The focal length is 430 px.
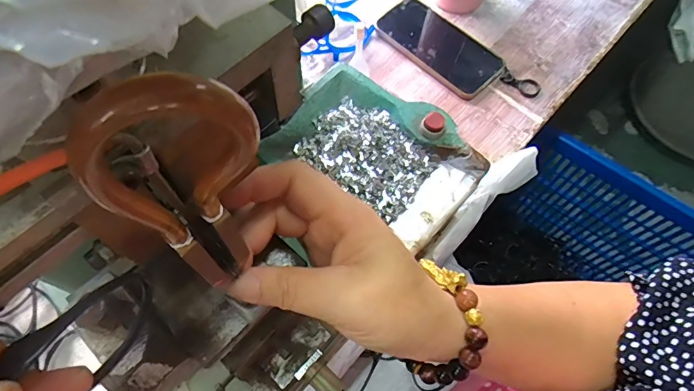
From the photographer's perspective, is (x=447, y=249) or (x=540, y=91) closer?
(x=447, y=249)

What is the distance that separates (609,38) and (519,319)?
47.8cm

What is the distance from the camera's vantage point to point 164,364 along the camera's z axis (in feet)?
0.711

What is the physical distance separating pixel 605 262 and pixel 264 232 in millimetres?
1148

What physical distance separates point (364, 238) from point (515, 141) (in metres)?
0.346

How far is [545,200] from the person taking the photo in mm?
1122

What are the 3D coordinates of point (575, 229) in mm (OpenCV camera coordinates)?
(568, 85, 1100)

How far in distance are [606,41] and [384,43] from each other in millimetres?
281

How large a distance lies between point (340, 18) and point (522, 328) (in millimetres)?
442

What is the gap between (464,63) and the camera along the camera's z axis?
0.543 meters

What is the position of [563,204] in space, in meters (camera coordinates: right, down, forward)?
(0.533, 0.022, 1.089)

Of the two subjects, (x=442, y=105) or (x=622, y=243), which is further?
(x=622, y=243)

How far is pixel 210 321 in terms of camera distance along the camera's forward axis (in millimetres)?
230

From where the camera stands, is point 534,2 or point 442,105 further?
point 534,2

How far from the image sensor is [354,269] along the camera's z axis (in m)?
0.214

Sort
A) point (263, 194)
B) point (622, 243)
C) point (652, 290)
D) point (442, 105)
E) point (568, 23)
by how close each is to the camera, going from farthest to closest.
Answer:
point (622, 243)
point (568, 23)
point (442, 105)
point (652, 290)
point (263, 194)

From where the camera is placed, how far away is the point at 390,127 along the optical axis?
423 mm

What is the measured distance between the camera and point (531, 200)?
1.160 m

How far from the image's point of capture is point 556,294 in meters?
0.288

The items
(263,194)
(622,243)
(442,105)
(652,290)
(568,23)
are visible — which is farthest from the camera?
(622,243)

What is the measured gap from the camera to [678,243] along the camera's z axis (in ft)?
2.976

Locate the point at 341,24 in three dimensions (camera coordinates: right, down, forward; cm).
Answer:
(-0.8, -22.1, 55.7)

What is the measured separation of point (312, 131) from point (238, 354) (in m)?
0.225
